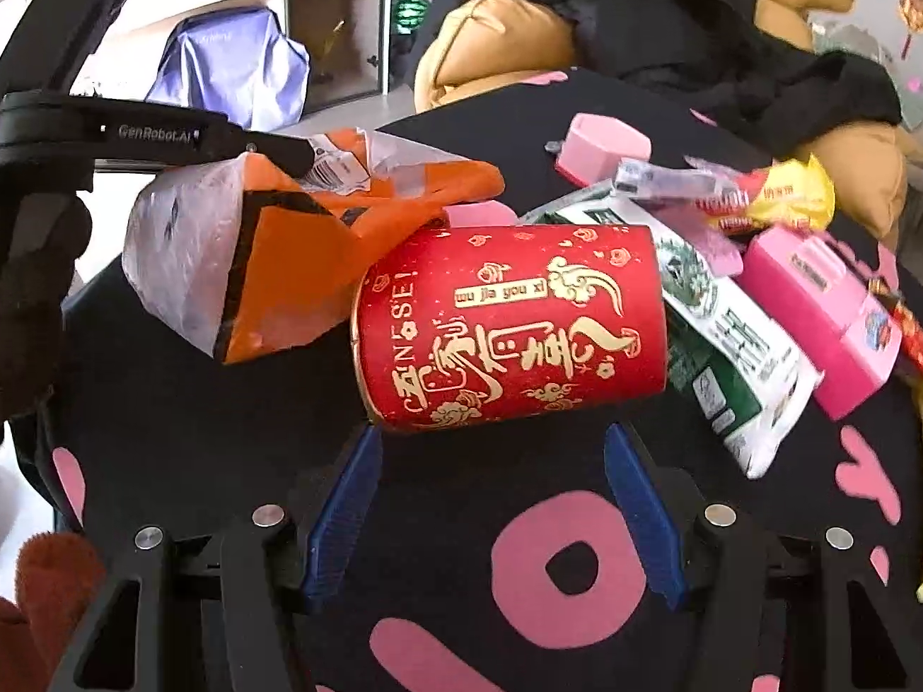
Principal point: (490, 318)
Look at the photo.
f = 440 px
What is the 3D position of the tipped red cup relative to the camera, given as x, y, z in millimeters with axes x right, y up, z forward?
=> 5, -2, 115
